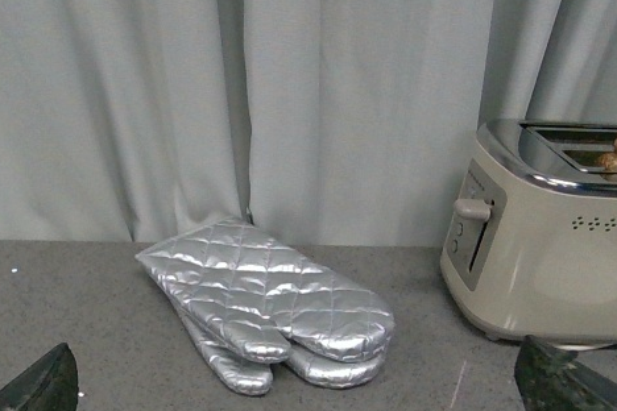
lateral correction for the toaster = right
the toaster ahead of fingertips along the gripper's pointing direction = 31.9 cm
